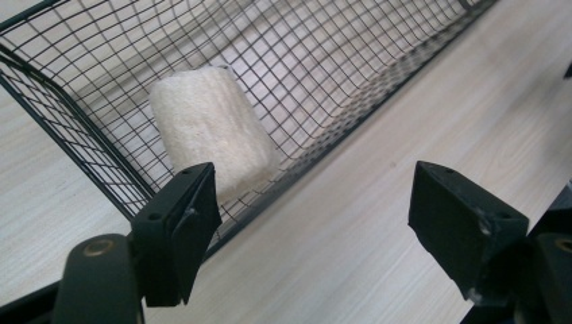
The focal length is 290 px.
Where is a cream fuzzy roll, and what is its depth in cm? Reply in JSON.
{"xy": [211, 131], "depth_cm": 16.7}
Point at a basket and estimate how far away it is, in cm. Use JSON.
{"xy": [323, 56], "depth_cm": 26.1}
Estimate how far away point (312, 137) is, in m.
0.248
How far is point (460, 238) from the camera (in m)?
0.074
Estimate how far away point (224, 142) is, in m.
0.166
